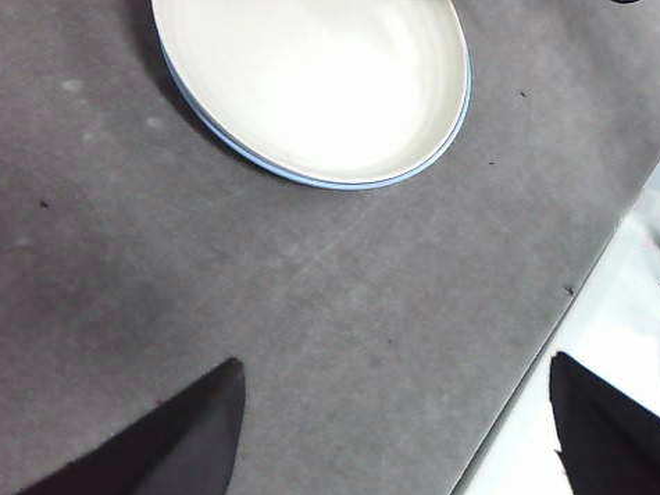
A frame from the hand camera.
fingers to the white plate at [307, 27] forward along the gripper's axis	334 mm
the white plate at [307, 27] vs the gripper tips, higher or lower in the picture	higher
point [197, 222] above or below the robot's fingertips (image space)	above
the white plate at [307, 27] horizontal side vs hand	left
